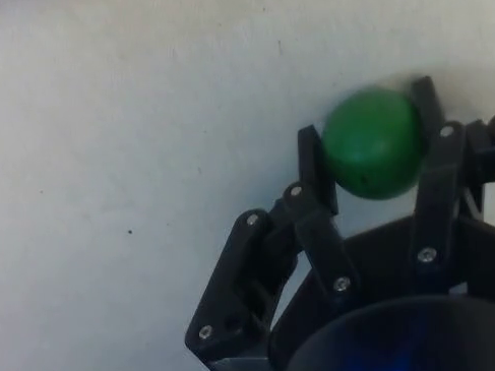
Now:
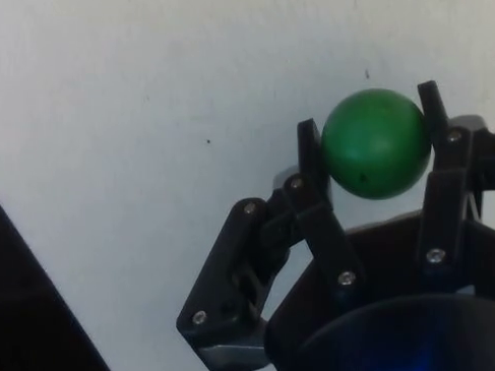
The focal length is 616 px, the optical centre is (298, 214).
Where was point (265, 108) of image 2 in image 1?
[191, 187]
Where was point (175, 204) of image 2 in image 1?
[106, 303]
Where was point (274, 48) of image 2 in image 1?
[186, 117]
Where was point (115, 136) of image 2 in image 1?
[14, 237]
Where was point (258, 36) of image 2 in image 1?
[162, 105]
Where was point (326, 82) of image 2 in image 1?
[262, 150]
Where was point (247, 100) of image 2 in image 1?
[166, 180]
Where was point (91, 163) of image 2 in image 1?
out of view
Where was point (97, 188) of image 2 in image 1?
[9, 295]
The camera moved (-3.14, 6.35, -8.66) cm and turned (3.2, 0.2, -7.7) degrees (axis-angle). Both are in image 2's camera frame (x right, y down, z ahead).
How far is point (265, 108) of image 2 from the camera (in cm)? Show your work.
Same point in image 1: (191, 187)
Lens distortion: small
With the camera's turn undone = (191, 187) rotated by (-3.2, -0.2, 7.7) degrees = (191, 207)
Disparity in y = 207 - 108 = 99 px
Pixels from centre = 207 - 214 = -7 px
Depth = (focal length × move down - pixels from centre × move ahead) / disparity = (616 × 6.35 - (-7) × (-8.66)) / 99 = (3911.6 - 60.62) / 99 = 3850.98 / 99 = 38.9 cm
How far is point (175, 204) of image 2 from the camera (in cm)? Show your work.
Same point in image 1: (106, 303)
Lens distortion: small
With the camera's turn undone = (106, 303) rotated by (-3.2, -0.2, 7.7) degrees = (89, 311)
Disparity in y = 311 - 204 = 107 px
Pixels from centre = 311 - 214 = 97 px
Depth = (focal length × move down - pixels from centre × move ahead) / disparity = (616 × 6.35 - 97 × (-8.66)) / 107 = (3911.6 - (-840.02)) / 107 = 4751.62 / 107 = 44.4 cm
